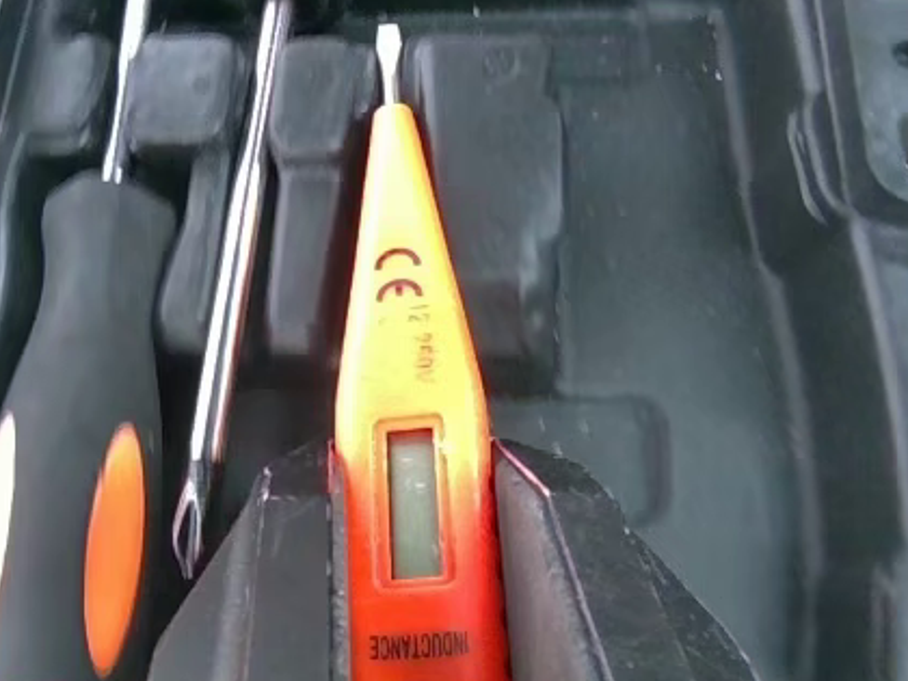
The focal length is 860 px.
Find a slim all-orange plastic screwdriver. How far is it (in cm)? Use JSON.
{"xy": [414, 556], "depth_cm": 8.5}
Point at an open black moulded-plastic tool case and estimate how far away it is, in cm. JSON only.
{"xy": [863, 338], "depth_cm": 10.7}
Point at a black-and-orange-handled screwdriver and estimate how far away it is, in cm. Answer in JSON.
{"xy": [65, 532], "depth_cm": 10.7}
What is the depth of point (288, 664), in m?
0.061
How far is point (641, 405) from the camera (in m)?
0.123
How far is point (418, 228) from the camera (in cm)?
10.3
